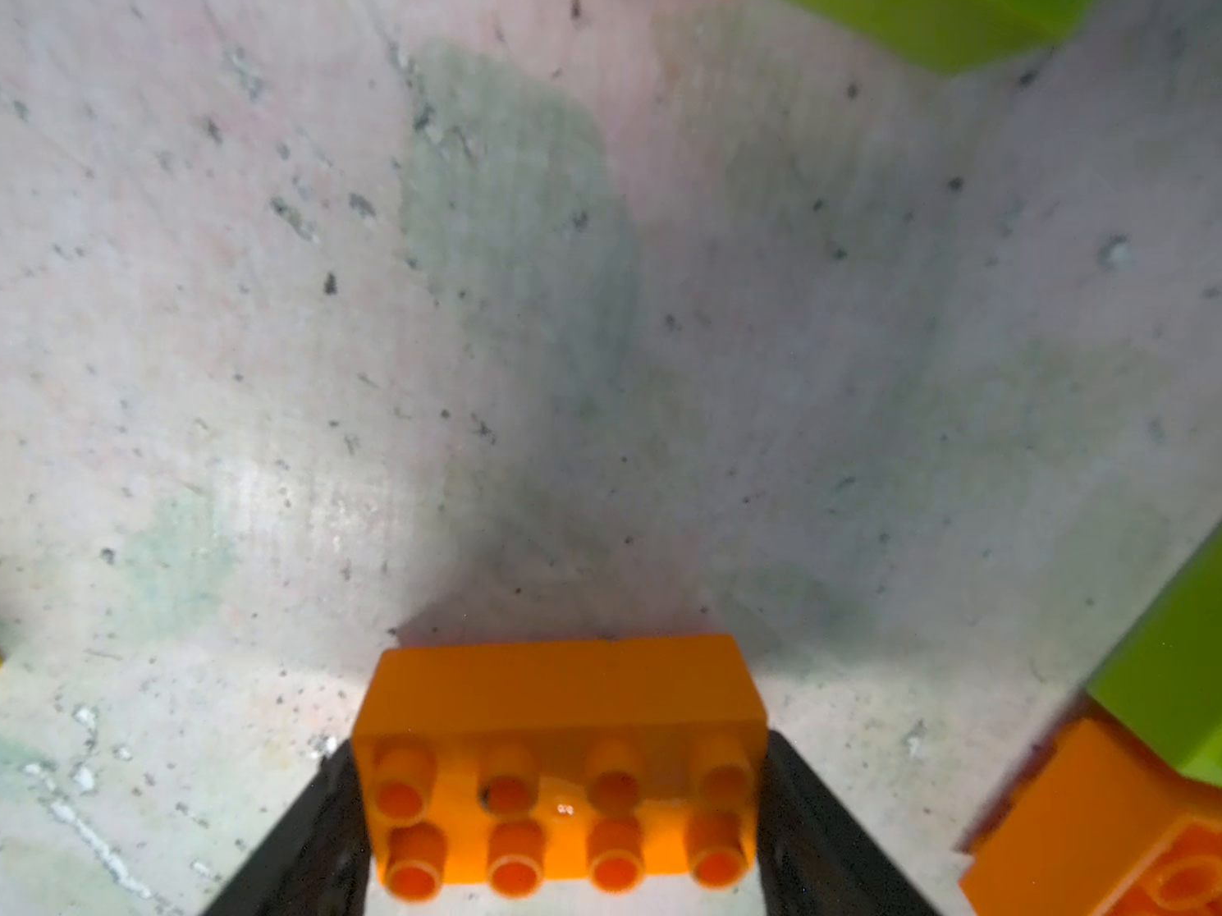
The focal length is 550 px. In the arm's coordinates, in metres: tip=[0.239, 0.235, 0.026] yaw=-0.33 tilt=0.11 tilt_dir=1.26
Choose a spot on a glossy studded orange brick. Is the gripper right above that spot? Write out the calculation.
Glossy studded orange brick: at (549, 760)
Going straight down, the gripper lands at: (551, 753)
Error right in the image ≈ -0.001 m
Error up in the image ≈ 0.009 m
Image right, in the arm's axes = (cos(yaw), sin(yaw)) = (cos(-0.33), sin(-0.33)) = (0.946, -0.324)
Image up, in the arm's axes = (-sin(yaw), cos(yaw)) = (0.324, 0.946)
Move = error right * image right + error up * image up = -0.001 * (0.946, -0.324) + 0.009 * (0.324, 0.946) = (0.002, 0.009) m
Goal = tip + move = (0.239, 0.235) + (0.002, 0.009) = (0.241, 0.244) m
Length of the move = sqrt(0.002^2 + 0.009^2) = 0.009 m
Lined up (within 0.02 m)? 0.009 < 0.02, so yes
